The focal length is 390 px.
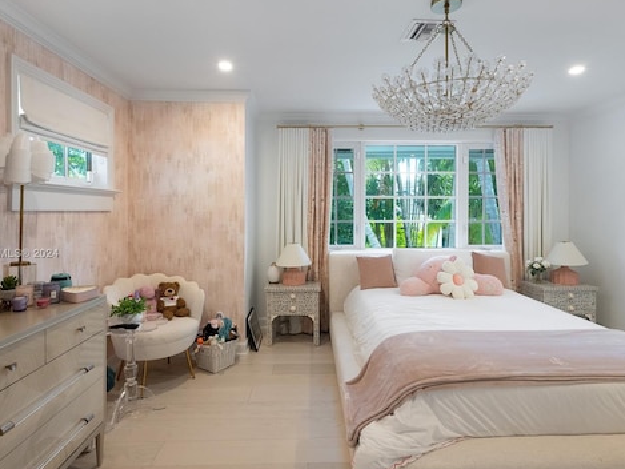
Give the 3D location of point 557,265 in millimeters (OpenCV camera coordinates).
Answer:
(2497, 324, 3978)

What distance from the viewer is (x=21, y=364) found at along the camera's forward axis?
1.40m

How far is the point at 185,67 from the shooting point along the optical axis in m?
3.06

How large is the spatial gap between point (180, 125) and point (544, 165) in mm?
3789

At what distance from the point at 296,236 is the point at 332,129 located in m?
1.23

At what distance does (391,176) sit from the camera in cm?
451

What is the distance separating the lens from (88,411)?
1.85 meters

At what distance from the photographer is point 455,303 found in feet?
10.2

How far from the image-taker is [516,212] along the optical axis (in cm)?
431

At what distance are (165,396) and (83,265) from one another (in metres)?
1.13

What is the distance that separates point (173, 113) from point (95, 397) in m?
2.52

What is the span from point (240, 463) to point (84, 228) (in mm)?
2011

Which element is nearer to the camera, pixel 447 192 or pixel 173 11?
pixel 173 11

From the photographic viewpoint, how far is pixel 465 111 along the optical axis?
2237mm

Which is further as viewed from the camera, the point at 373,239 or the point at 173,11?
the point at 373,239

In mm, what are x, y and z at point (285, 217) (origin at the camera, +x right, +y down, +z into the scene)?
(-289, -176, 4329)

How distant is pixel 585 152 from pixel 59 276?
4.83 metres

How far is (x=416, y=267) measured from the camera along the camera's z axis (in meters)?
3.92

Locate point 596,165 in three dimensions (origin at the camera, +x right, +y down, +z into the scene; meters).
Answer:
(2.91, -0.70, 4.05)

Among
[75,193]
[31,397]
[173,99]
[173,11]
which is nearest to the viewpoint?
[31,397]

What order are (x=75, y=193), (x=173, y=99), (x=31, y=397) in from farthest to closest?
1. (x=173, y=99)
2. (x=75, y=193)
3. (x=31, y=397)

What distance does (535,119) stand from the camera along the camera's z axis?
437 centimetres

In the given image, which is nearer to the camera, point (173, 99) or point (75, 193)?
point (75, 193)
